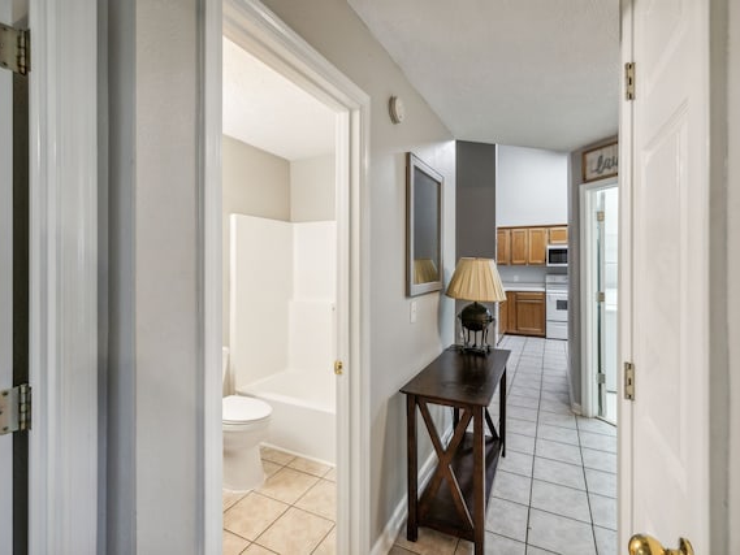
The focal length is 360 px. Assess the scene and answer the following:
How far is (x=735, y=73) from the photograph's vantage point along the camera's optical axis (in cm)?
46

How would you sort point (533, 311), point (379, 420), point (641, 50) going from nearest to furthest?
1. point (641, 50)
2. point (379, 420)
3. point (533, 311)

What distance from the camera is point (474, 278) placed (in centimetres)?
240

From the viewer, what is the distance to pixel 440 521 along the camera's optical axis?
180 cm

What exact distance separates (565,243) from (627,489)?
270 inches

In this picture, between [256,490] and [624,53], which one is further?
[256,490]

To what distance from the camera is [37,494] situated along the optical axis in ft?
2.14

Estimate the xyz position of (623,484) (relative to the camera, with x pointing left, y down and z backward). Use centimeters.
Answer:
(-64, 52, -92)

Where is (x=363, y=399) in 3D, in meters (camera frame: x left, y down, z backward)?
(0.03, 0.52, -1.54)

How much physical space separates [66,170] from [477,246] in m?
3.99

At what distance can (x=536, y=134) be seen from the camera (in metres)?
2.98

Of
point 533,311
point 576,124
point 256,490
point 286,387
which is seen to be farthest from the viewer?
point 533,311

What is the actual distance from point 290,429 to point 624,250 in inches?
98.2

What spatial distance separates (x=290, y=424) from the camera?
2.71m

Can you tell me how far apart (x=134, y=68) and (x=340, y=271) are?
984mm

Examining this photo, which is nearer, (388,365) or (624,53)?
(624,53)

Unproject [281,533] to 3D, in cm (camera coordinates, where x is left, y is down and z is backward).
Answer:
(46, 134, -190)

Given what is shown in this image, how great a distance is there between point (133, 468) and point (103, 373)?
0.19 meters

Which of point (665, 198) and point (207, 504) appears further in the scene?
point (207, 504)

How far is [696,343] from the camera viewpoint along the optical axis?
0.51m

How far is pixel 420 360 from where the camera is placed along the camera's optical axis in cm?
225

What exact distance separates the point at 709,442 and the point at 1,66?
4.16 ft

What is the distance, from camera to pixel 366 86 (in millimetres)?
1569
